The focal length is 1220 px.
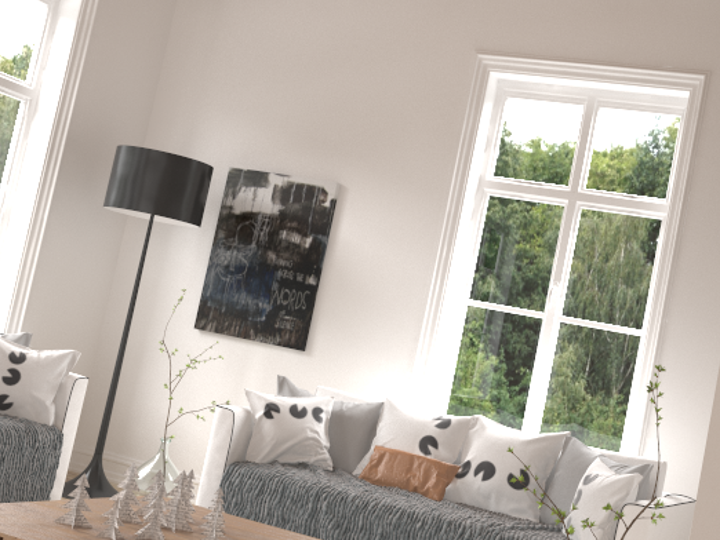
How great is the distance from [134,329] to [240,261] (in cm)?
77

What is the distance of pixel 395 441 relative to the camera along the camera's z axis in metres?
5.38

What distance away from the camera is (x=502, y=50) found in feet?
20.4

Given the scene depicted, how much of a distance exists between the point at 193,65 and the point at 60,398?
7.93 ft

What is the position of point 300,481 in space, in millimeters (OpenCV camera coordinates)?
(-243, 872, 5120)

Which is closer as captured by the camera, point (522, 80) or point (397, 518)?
point (397, 518)

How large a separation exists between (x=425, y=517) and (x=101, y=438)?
2.17 meters

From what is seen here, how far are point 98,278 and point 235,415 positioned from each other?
2.01 meters

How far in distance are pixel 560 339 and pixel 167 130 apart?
8.50ft

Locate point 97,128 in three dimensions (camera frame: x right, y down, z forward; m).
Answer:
(-1.42, -0.77, 6.76)

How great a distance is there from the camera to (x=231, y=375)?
6668 millimetres

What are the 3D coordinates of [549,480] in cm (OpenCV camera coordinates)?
(82, 90, 524)

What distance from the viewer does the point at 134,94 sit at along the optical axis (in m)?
6.99

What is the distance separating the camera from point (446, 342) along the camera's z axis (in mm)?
6325

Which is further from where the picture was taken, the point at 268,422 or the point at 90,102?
the point at 90,102

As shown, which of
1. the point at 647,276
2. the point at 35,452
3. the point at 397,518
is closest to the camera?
the point at 397,518

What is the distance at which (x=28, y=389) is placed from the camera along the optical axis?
5.31 meters

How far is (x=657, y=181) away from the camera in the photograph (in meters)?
5.99

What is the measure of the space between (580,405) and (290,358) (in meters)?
1.55

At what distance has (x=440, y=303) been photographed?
6.21 metres

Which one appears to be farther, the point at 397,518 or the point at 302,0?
the point at 302,0

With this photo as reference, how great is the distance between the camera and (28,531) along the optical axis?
3678 mm

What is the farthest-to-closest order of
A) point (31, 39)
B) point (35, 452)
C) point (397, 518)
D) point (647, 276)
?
point (31, 39) > point (647, 276) > point (35, 452) > point (397, 518)
